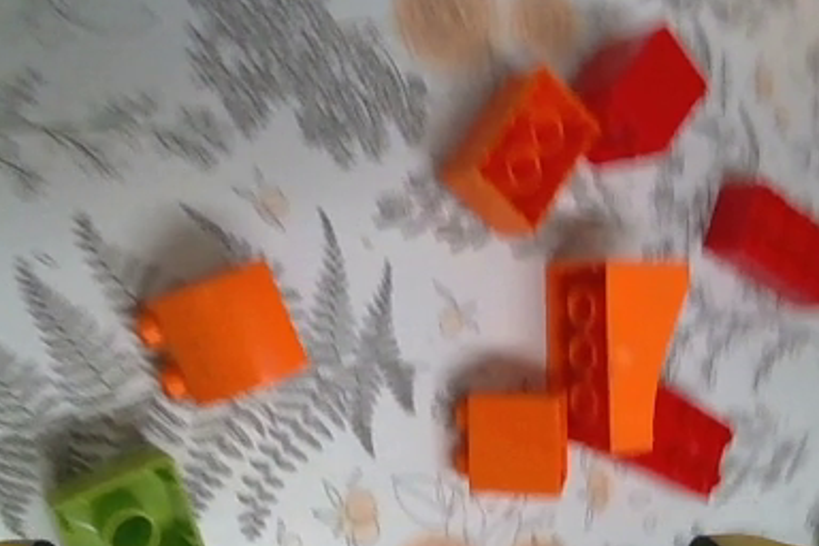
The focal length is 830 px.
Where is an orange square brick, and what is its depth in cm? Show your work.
Pixel: (220, 329)
Edge pixels: (198, 281), (243, 394)
Size in pixels = sqrt((243 - 198)^2 + (394 - 281)^2) = 122 px
Physical size ≈ 3.2 cm
Depth = focal length * physical size / size in pixels = 830 * 3.2 / 122 = 21.8 cm
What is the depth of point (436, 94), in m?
0.279
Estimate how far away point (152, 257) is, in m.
0.235
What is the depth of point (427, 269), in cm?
27.5
